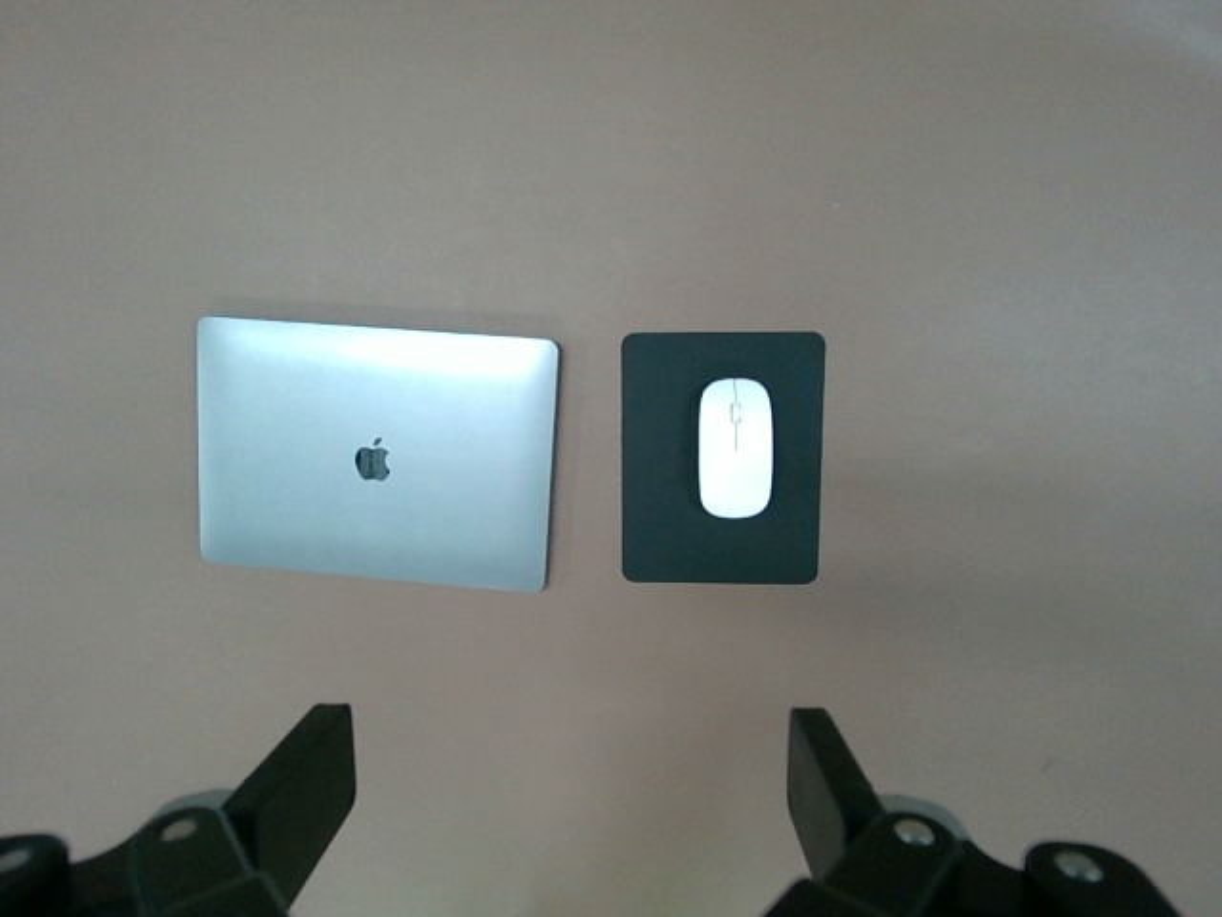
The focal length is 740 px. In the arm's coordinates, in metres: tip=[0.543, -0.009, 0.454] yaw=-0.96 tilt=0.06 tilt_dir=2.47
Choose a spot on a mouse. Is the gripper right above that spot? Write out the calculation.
Mouse: pixel (736, 447)
Spot straight below the gripper: (635, 483)
Error right in the image ≈ 0.081 m
Error up in the image ≈ 0.031 m
Image right, in the arm's axes = (cos(yaw), sin(yaw)) = (cos(-0.96), sin(-0.96)) = (0.574, -0.819)
Image up, in the arm's axes = (-sin(yaw), cos(yaw)) = (0.819, 0.574)
Move = error right · image right + error up · image up = 0.081 · (0.574, -0.819) + 0.031 · (0.819, 0.574) = (0.072, -0.049) m
Goal = tip + move = (0.543, -0.009) + (0.072, -0.049) = (0.615, -0.058) m
Length of the move = √(0.072² + (-0.049)²) = 0.087 m
Lined up (within 0.02 m)? 0.087 ≥ 0.02, so no
